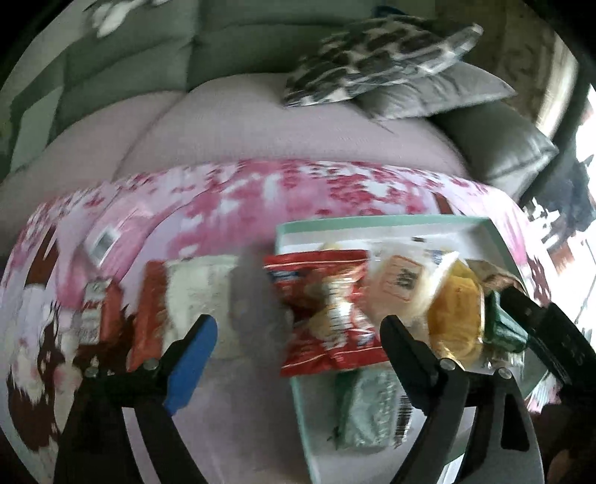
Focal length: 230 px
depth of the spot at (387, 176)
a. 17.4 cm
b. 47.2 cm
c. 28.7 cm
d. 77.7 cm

c.

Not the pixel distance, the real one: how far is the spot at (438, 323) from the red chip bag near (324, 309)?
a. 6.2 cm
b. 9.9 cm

b.

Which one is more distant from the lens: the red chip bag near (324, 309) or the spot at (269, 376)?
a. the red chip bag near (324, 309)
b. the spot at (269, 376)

b.

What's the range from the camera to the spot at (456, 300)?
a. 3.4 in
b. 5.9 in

b.

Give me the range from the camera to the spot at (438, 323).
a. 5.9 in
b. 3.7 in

a.

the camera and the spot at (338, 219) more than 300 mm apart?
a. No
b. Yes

a.

